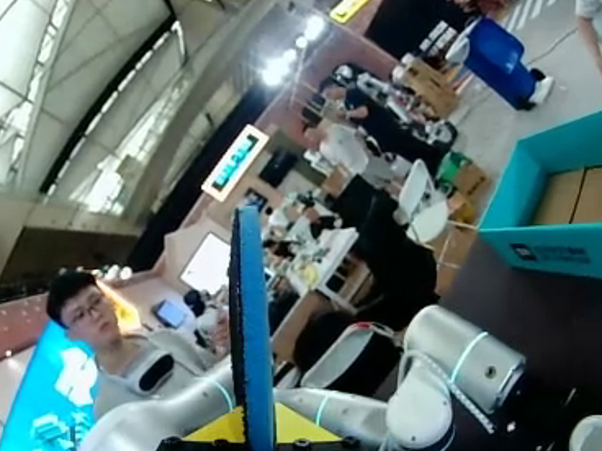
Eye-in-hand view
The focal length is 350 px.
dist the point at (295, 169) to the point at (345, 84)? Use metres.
2.96 meters.
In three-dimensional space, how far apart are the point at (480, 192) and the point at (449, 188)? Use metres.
0.29 meters.
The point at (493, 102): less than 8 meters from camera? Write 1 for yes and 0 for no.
1
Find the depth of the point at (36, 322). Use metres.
3.09 meters.
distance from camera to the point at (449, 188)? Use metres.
2.87 meters.
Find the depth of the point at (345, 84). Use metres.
4.32 meters.
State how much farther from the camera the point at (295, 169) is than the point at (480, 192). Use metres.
4.39 meters.
